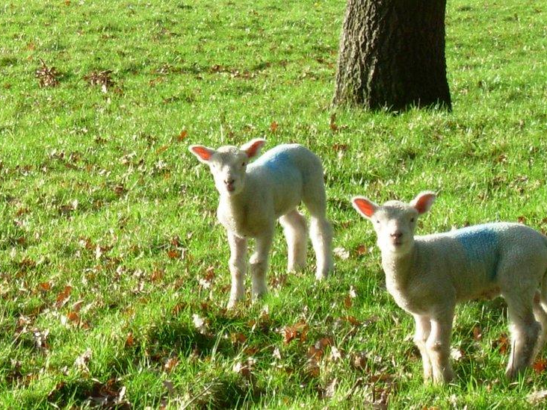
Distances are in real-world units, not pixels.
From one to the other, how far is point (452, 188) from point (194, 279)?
3045mm

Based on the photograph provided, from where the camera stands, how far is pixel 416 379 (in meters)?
4.78

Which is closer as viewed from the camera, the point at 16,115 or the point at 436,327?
the point at 436,327

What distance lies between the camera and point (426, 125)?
9982 millimetres

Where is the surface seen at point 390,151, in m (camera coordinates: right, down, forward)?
(1.29, -0.59, 9.21)

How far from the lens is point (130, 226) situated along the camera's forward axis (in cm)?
759

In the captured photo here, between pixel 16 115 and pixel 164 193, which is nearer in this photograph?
pixel 164 193

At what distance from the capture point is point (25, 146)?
1041cm

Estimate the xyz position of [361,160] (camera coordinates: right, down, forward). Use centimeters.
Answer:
(95, -48, 901)

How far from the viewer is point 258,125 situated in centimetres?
1072

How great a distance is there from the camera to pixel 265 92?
524 inches

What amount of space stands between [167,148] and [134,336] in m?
4.85

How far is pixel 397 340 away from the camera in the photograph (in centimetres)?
522

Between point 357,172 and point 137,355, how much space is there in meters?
4.23

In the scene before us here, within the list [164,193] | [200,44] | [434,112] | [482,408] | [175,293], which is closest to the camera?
[482,408]

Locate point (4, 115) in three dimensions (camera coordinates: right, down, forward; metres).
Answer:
(-4.02, -1.34, 12.37)

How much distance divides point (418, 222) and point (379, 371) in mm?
2483

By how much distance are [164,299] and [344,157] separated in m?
3.96

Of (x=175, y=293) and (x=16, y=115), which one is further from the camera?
(x=16, y=115)

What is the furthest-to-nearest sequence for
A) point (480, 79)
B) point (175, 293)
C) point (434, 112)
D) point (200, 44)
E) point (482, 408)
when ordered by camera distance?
point (200, 44), point (480, 79), point (434, 112), point (175, 293), point (482, 408)

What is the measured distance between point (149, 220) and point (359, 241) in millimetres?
2044

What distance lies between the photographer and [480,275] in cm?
470

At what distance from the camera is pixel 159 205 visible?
816 centimetres
